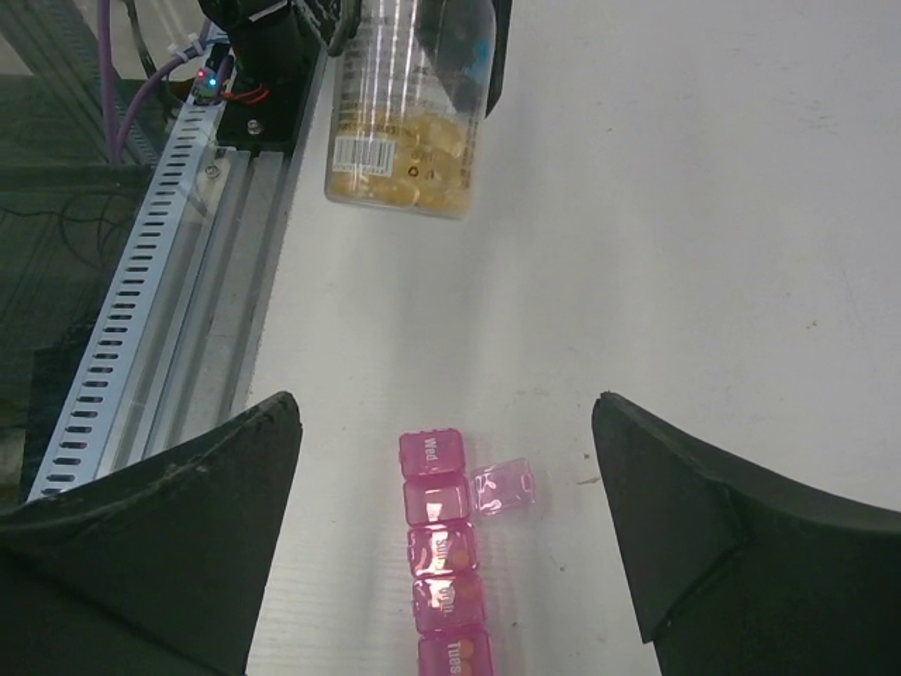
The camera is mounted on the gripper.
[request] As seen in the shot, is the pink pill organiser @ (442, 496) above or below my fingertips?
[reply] below
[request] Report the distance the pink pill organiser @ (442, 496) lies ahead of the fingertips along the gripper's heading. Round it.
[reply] 2 inches
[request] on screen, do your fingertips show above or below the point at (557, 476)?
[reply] above
